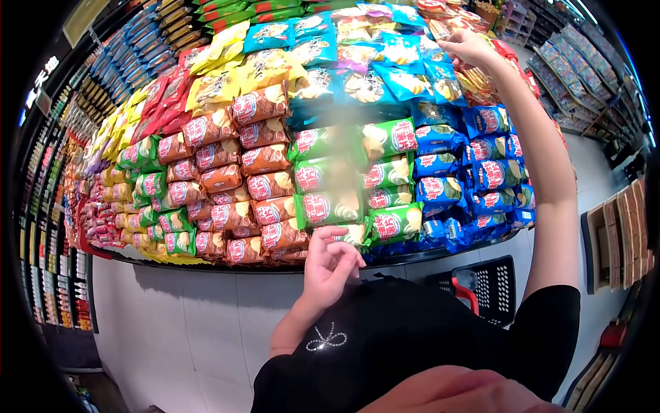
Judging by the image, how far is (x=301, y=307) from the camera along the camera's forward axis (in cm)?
26.7

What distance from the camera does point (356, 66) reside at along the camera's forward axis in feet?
0.964

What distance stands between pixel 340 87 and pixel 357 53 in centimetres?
7.5

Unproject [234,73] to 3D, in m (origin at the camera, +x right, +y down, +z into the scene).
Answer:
(-0.191, -0.235, 0.305)

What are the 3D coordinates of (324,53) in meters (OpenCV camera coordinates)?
(-0.024, -0.260, 0.309)

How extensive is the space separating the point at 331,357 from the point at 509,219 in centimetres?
47.1

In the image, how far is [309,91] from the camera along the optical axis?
0.319 metres

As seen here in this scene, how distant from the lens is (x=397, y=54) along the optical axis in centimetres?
31.0

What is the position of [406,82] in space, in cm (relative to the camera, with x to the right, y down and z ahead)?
(11.2, -19.1, 29.2)

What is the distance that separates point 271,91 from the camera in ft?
0.879

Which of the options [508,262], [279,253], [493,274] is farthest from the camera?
[493,274]

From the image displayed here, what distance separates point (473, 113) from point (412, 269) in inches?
48.22

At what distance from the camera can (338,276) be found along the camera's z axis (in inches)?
9.37

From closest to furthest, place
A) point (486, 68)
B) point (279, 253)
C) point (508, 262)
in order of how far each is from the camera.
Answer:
point (486, 68) < point (279, 253) < point (508, 262)

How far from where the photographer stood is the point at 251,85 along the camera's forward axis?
27.7 centimetres

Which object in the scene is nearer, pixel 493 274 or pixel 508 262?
pixel 508 262

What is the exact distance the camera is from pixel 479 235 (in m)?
0.441

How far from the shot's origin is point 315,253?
25.0cm

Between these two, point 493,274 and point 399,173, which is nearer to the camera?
point 399,173

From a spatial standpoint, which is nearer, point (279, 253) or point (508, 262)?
point (279, 253)

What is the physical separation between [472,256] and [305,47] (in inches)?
64.37

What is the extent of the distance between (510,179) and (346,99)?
0.313 meters

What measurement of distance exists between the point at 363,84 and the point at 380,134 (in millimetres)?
91
